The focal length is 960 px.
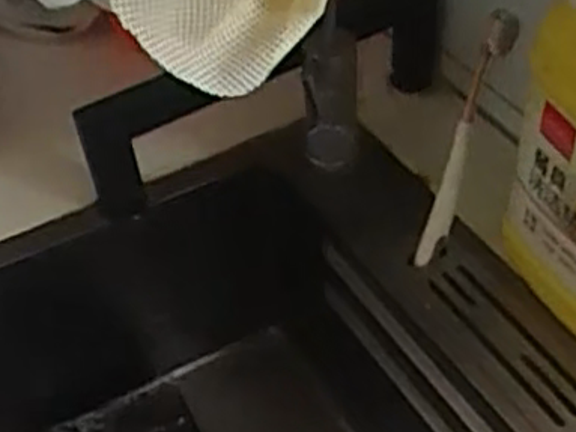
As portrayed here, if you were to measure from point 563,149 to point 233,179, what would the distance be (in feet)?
0.85

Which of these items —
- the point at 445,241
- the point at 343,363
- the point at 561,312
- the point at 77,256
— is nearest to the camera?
the point at 561,312

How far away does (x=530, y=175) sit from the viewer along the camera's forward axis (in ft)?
1.78

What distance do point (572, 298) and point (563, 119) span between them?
4.20 inches

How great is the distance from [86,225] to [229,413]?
23.9 cm

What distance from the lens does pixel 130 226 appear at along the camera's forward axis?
675 mm

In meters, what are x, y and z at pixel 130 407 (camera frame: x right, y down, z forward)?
(-0.124, 0.149, 0.746)

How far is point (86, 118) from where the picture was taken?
0.63m

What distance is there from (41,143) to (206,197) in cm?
14.9

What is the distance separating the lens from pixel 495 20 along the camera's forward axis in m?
0.56

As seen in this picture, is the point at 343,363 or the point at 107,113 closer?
the point at 107,113

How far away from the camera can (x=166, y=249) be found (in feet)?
2.28

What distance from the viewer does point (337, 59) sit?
62.6 centimetres

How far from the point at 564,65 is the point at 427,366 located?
0.22 m

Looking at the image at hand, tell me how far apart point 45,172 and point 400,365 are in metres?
0.29

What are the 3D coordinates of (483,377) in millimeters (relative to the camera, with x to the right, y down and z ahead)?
(117, 96, 574)

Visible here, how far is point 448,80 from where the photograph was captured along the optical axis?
0.75 metres

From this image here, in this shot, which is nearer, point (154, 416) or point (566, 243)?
point (566, 243)

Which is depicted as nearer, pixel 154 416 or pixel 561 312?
pixel 561 312

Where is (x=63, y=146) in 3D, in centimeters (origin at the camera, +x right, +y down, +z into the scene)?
(-17.0, -5.3, 73.0)

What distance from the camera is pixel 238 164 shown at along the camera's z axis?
0.69 m

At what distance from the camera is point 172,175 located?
2.239 ft

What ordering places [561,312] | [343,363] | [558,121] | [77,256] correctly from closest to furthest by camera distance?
[558,121], [561,312], [77,256], [343,363]
